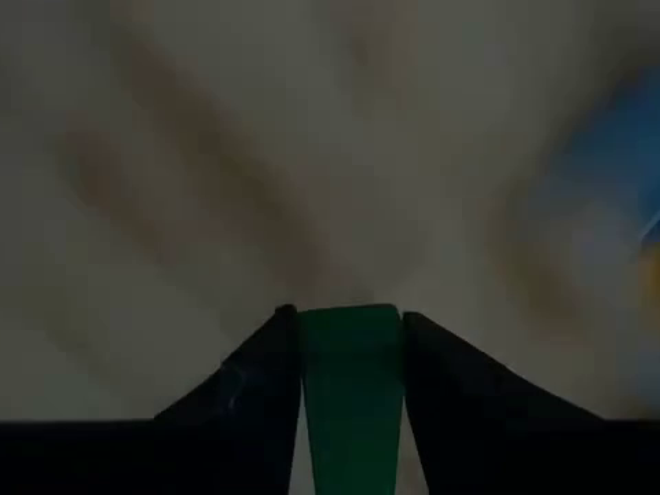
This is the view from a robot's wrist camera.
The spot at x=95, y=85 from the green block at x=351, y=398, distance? Approximately 11.6 centimetres
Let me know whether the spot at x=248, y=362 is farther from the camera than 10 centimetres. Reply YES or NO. NO
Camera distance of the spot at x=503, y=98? Approximately 16.3 centimetres
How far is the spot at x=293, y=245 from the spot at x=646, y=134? Approximately 14.8 centimetres
